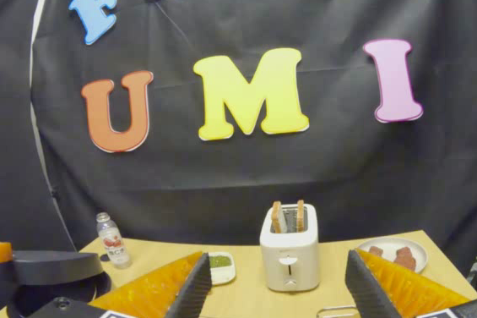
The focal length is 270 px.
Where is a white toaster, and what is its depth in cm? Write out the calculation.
Location: (289, 248)
Opposite edges: (261, 248), (317, 247)
Size in the image = sqrt((317 - 261)^2 + (248 - 247)^2) = 56 px
Physical size: about 11.4 cm
Distance from the camera = focal length * physical size / size in the image = 270 * 11.4 / 56 = 55.0 cm
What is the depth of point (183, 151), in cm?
86.6
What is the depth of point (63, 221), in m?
0.89
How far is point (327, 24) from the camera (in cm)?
82.3
